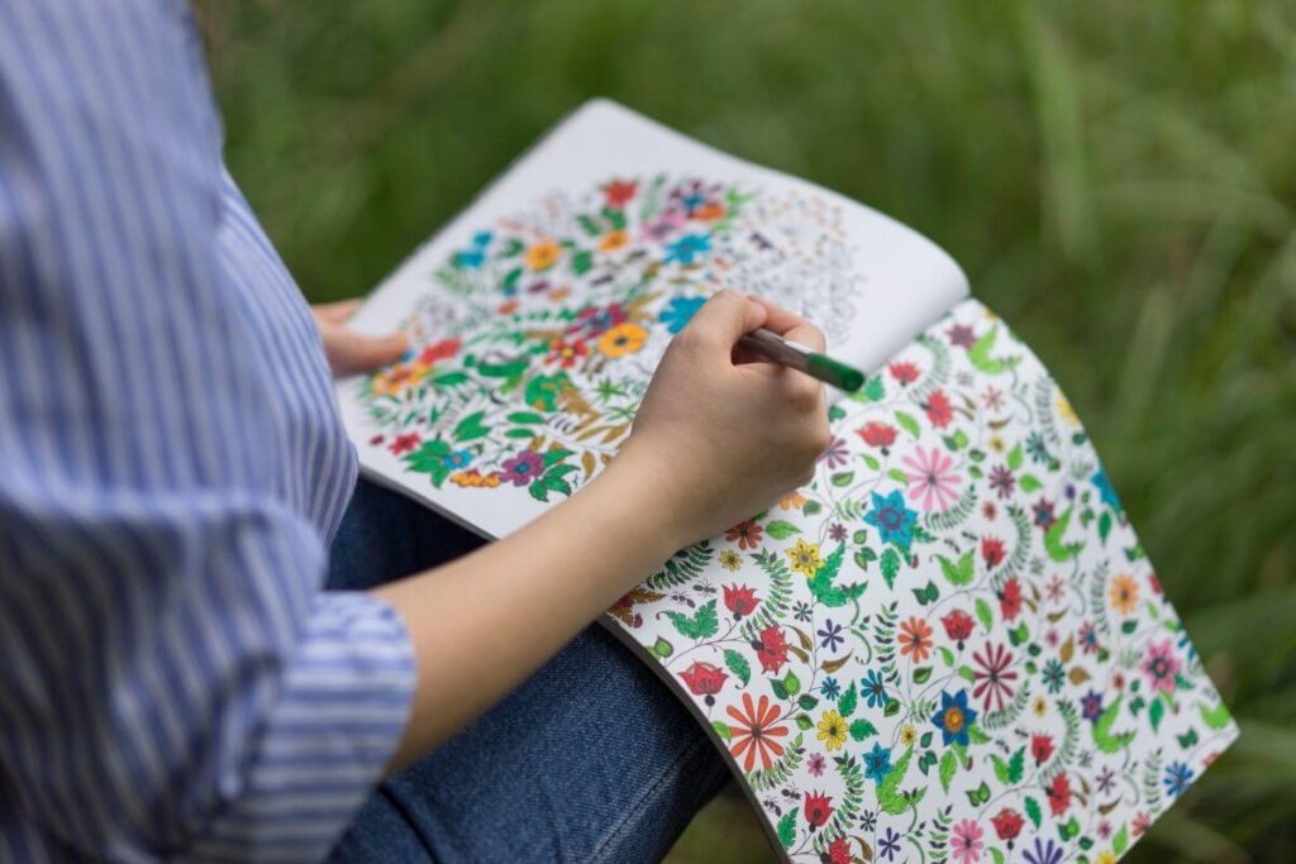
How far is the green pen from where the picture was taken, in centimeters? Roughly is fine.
93 cm.
